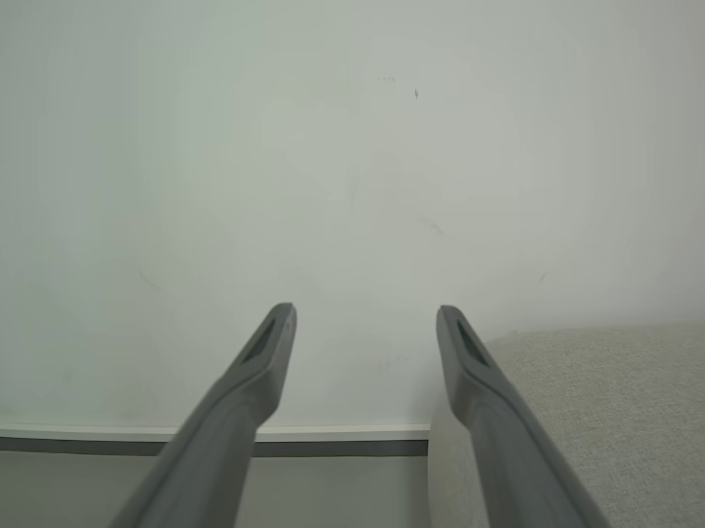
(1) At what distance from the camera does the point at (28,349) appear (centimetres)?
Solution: Somewhere near 61.4 centimetres.
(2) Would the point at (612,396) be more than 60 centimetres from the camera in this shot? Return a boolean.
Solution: False
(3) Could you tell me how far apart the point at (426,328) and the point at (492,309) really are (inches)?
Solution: That's roughly 4.0 inches.
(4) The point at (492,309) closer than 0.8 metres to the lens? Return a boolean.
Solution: True
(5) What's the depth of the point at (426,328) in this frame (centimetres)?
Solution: Looks like 54.3 centimetres.
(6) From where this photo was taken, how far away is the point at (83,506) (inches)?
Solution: The depth is 22.9 inches.
